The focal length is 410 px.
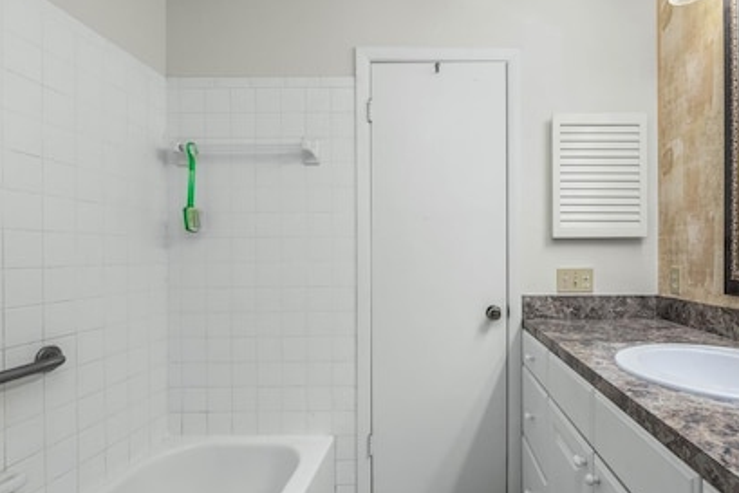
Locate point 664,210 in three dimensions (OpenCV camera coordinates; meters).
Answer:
(1.27, -0.15, 1.54)

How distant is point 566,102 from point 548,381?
1.18 meters

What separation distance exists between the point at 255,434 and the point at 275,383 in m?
0.23

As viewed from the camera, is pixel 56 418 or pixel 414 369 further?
pixel 414 369

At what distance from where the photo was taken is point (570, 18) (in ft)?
5.43

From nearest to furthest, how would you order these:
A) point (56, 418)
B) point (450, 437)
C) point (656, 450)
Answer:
point (656, 450) → point (56, 418) → point (450, 437)

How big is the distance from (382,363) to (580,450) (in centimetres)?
94

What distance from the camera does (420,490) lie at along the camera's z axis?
174 centimetres

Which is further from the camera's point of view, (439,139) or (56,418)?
(439,139)

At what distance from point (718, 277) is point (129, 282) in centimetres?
216

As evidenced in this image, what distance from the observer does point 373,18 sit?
1809mm

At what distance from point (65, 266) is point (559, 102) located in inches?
74.5

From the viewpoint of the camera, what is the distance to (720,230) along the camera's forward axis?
1.21 metres

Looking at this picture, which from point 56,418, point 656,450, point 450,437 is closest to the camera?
point 656,450

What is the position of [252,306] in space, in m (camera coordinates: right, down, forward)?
(-0.46, 0.26, 1.89)

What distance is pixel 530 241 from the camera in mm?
1678

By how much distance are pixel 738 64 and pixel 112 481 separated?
2565 millimetres

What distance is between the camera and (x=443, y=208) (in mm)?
1736

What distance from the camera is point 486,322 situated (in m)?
1.70

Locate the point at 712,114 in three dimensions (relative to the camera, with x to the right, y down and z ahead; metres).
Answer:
(1.23, -0.47, 1.25)

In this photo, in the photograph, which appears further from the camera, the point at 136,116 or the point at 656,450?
the point at 136,116

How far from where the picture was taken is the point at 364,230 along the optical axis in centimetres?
179

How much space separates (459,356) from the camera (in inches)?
67.6
